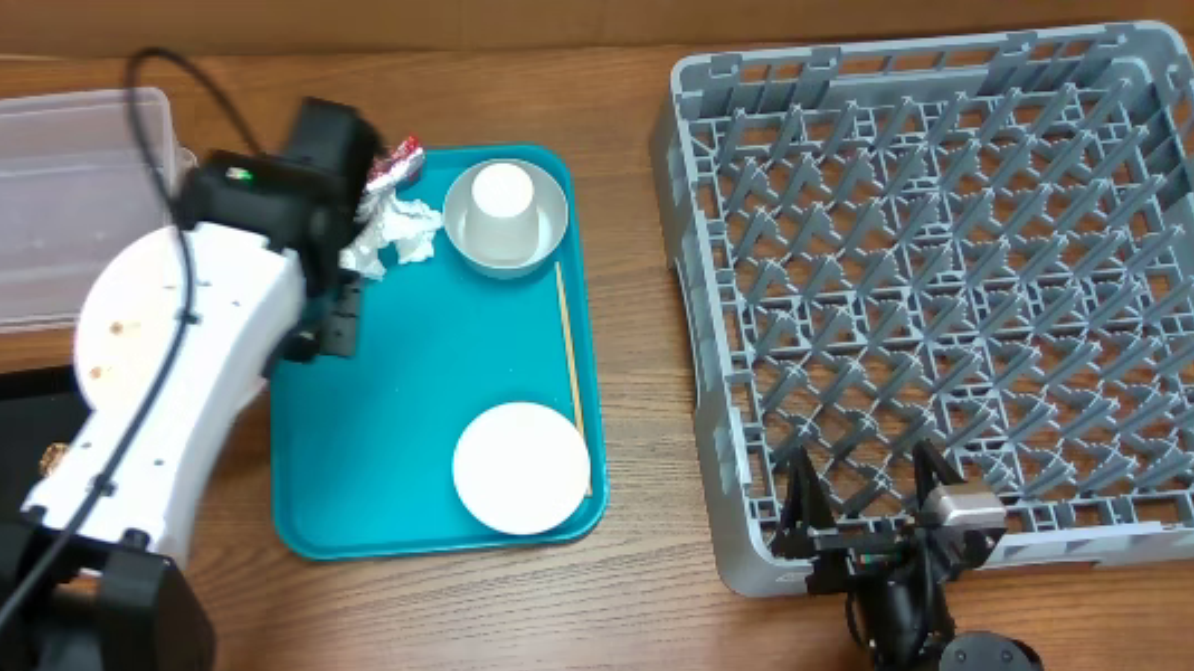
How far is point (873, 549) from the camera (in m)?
0.684
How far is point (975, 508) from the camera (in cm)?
70.4
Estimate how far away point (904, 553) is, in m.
0.684
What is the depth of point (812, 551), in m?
0.701
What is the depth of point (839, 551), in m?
0.686
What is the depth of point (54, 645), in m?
0.469
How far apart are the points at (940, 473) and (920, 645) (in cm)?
13.4
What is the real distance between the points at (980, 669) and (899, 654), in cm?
8.7
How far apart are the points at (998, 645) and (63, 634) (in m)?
0.512
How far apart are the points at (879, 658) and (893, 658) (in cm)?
0.8
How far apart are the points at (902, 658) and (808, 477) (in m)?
0.133
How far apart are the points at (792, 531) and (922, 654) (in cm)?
13.3
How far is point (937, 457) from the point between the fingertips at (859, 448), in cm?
5.4
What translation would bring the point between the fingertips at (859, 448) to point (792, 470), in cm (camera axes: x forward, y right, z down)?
-0.7, -5.1, 1.6
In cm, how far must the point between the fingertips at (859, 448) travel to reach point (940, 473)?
5.7
